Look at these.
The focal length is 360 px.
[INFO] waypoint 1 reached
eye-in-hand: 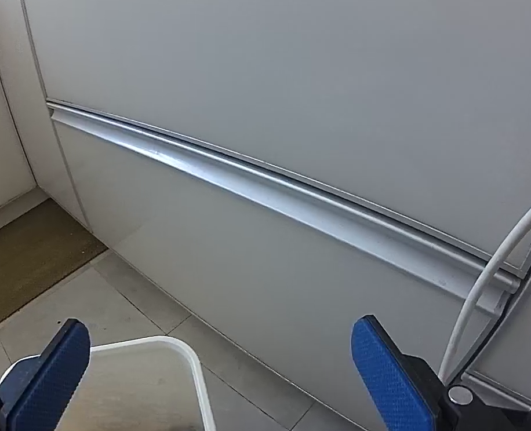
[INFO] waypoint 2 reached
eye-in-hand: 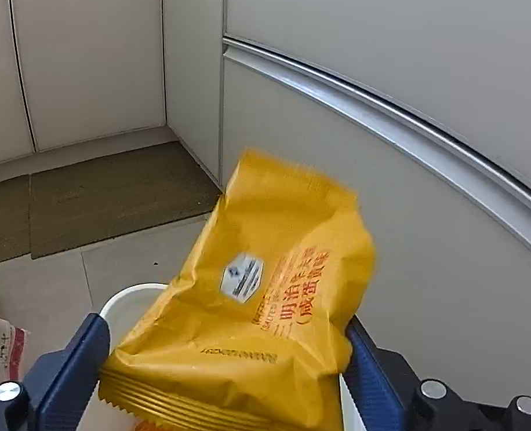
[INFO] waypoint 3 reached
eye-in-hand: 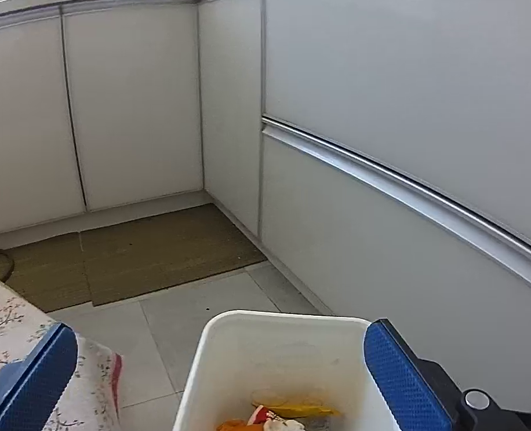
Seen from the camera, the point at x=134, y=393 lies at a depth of 0.583 meters.
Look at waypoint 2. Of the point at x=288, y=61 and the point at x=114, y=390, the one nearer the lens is the point at x=114, y=390.
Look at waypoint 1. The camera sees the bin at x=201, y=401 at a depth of 0.276 meters.
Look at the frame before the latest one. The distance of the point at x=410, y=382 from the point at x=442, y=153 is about 0.267 meters.
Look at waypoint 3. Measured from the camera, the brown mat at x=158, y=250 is 1.021 meters away.
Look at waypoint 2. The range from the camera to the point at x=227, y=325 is 0.110 meters.
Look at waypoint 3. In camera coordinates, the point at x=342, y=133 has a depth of 0.567 meters.
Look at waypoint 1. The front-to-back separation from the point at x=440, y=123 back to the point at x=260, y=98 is 0.076 meters.
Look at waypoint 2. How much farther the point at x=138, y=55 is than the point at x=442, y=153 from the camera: 0.570 meters.
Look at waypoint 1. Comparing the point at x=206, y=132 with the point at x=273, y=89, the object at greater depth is the point at x=206, y=132.
